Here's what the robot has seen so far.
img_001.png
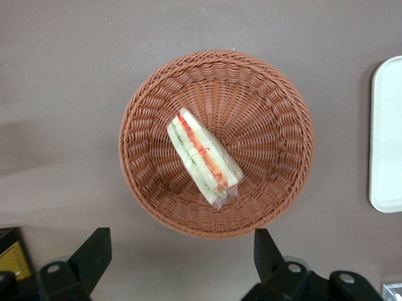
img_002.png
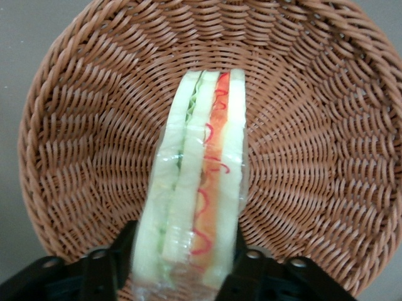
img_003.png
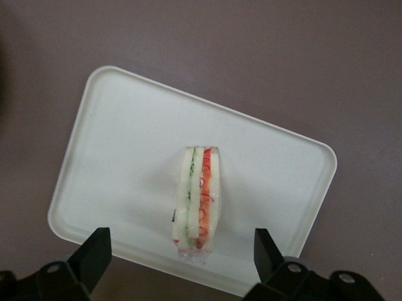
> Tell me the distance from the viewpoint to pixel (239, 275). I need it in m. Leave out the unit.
0.384
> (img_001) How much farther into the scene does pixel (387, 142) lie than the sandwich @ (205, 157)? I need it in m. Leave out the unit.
0.086
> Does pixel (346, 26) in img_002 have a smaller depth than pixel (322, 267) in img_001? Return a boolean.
True
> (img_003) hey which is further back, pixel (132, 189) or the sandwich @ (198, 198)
pixel (132, 189)
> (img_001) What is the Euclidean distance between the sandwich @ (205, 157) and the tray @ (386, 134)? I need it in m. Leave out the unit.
0.319
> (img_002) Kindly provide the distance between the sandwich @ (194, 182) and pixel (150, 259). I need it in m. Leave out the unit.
0.043
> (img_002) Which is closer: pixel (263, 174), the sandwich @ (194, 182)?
sandwich @ (194, 182)
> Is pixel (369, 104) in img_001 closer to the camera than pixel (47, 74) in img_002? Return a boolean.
False
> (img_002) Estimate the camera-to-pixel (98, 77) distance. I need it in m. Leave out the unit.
0.191
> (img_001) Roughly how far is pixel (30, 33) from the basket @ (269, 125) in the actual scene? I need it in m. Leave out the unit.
0.402
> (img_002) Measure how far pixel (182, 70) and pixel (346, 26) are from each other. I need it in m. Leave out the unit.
0.120
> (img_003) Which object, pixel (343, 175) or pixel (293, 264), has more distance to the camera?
pixel (343, 175)
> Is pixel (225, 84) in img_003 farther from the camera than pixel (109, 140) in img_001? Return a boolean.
False
